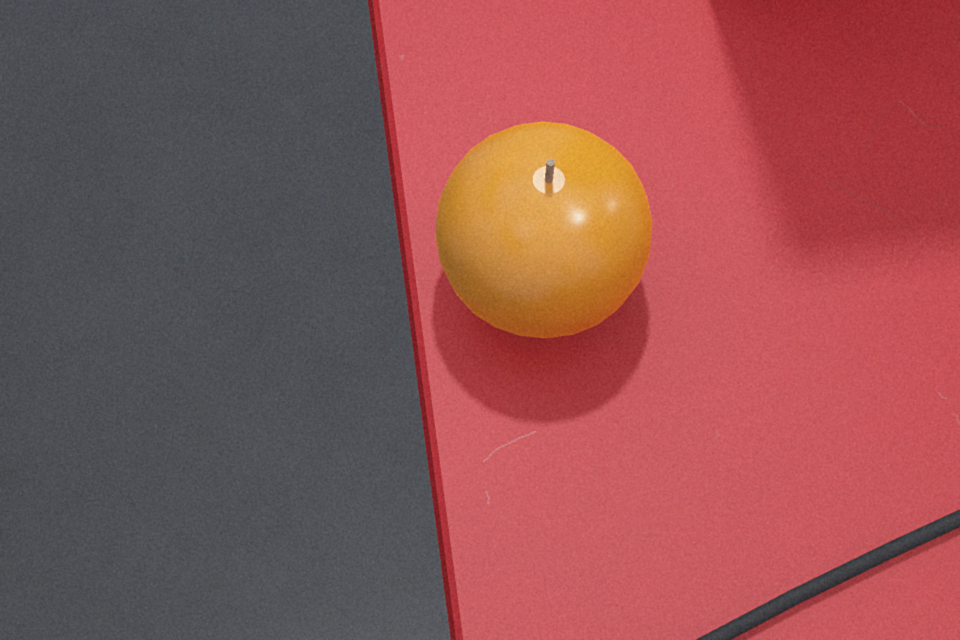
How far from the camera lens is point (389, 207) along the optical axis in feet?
5.68

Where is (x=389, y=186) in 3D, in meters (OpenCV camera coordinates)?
(-0.059, -0.087, 1.739)

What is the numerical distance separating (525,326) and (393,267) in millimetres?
920

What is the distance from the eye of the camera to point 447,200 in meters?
0.80

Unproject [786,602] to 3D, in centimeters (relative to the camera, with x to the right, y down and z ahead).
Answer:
(9.0, 8.3, 78.4)

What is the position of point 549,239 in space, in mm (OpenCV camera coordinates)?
(20, -23, 778)

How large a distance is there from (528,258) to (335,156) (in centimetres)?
98.0

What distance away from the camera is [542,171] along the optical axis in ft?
2.57

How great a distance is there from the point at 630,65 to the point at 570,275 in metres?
0.12

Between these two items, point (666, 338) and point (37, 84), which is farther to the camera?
point (37, 84)

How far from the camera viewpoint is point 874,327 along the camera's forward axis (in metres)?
0.83

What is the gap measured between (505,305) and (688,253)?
8.0 centimetres

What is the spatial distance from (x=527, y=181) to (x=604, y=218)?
0.98 inches

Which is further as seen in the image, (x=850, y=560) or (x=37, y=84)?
(x=37, y=84)

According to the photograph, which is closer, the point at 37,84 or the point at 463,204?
the point at 463,204

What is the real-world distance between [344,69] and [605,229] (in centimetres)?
101.5

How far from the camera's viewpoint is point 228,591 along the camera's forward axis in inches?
63.32

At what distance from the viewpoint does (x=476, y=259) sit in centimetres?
78.6

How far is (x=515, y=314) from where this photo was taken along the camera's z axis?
2.594ft

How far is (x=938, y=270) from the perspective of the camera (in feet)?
2.76

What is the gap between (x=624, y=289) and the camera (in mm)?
795
